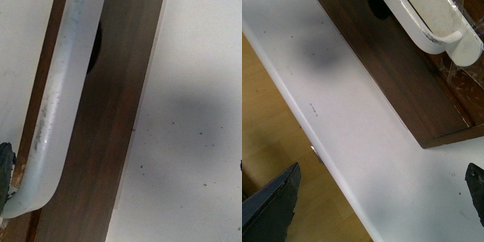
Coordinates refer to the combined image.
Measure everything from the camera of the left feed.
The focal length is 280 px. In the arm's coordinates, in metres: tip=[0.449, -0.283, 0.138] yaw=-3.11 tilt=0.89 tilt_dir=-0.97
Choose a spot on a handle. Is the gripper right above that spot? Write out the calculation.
Handle: pixel (50, 92)
Where the gripper would land: (206, 156)
Offset right in the picture ≈ -0.014 m
Offset up in the picture ≈ 0.018 m
Picture right, in the arm's axes = (cos(yaw), sin(yaw)) = (cos(-3.11), sin(-3.11)) = (-1.000, -0.032)
Picture up, in the arm's axes = (-sin(yaw), cos(yaw)) = (0.032, -1.000)
Move = offset right * picture right + offset up * picture up = -0.014 * (-1.000, -0.032) + 0.018 * (0.032, -1.000) = (0.015, -0.018) m
Goal = tip + move = (0.449, -0.283) + (0.015, -0.018) = (0.464, -0.301) m
Distance to move = sqrt(0.015^2 + (-0.018)^2) = 0.023 m
Lined up (within 0.02 m)? 0.023 >= 0.02, so no
